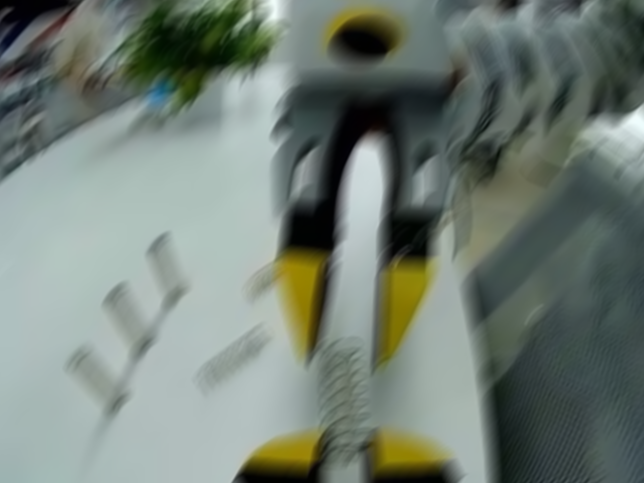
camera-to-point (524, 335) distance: 220 mm
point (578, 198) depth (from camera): 197 mm
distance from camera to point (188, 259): 297 mm
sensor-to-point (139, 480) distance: 130 mm
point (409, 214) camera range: 137 mm
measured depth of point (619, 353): 129 mm
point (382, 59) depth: 116 mm
